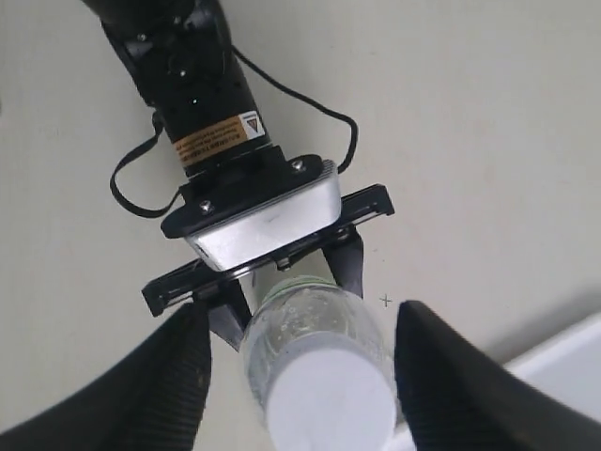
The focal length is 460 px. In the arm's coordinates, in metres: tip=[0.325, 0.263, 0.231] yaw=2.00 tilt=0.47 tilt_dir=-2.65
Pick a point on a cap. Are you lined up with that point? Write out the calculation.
Cap: at (328, 399)
Where the gripper would land: (304, 313)
Error right in the picture ≈ 0.006 m
Error up in the picture ≈ -0.019 m
Picture right, in the arm's axes = (cos(yaw), sin(yaw)) = (cos(2.00), sin(2.00)) = (-0.416, 0.909)
Picture up, in the arm's axes = (-sin(yaw), cos(yaw)) = (-0.909, -0.416)
Move = error right × picture right + error up × picture up = 0.006 × (-0.416, 0.909) + (-0.019) × (-0.909, -0.416) = (0.015, 0.013) m
Target = tip + move = (0.325, 0.263) + (0.015, 0.013) = (0.340, 0.276) m
Distance to move = √(0.015² + 0.013²) = 0.01985 m
Lined up (within 0.02 m)? 0.01985 < 0.02, so yes
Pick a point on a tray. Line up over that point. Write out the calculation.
Tray: at (563, 366)
Where the gripper would land: (304, 313)
Error right in the picture ≈ 0.207 m
Error up in the picture ≈ -0.060 m
Picture right, in the arm's axes = (cos(yaw), sin(yaw)) = (cos(2.00), sin(2.00)) = (-0.416, 0.909)
Picture up, in the arm's axes = (-sin(yaw), cos(yaw)) = (-0.909, -0.416)
Move = error right × picture right + error up × picture up = 0.207 × (-0.416, 0.909) + (-0.060) × (-0.909, -0.416) = (-0.032, 0.213) m
Target = tip + move = (0.325, 0.263) + (-0.032, 0.213) = (0.293, 0.476) m
Distance to move = √((-0.032)² + 0.213²) = 0.215 m
Lined up before moving (within 0.02 m)? 0.215 ≥ 0.02, so no
